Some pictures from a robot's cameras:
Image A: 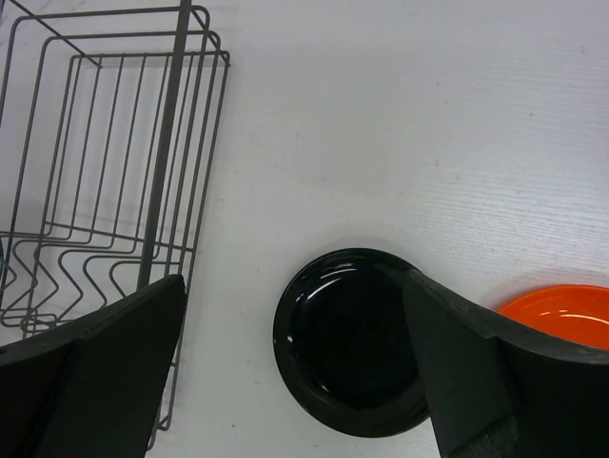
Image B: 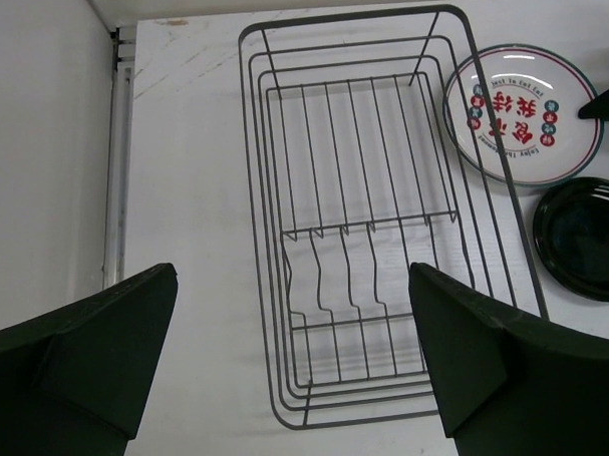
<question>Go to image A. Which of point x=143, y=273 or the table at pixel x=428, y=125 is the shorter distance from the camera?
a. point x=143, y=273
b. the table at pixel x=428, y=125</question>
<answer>a</answer>
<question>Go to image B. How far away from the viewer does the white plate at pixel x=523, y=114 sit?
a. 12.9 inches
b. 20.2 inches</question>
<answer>b</answer>
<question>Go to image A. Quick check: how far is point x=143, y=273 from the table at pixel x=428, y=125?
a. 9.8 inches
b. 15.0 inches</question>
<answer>a</answer>
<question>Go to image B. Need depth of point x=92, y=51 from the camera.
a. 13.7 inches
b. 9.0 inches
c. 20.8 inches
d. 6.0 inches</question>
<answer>c</answer>
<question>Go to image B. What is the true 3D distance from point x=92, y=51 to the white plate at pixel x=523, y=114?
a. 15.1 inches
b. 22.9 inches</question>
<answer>b</answer>
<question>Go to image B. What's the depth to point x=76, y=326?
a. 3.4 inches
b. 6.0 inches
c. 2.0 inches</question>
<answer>a</answer>
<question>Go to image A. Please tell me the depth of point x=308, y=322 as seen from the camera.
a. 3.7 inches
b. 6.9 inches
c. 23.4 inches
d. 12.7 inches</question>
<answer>d</answer>
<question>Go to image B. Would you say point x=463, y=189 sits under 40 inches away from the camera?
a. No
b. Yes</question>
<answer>b</answer>
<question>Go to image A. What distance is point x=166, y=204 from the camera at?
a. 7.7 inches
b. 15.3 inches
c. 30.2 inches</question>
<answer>b</answer>
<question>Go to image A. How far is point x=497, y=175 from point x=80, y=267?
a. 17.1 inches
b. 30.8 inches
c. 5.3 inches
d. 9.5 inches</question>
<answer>a</answer>
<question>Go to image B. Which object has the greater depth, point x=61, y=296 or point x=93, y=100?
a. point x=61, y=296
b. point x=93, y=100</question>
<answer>b</answer>
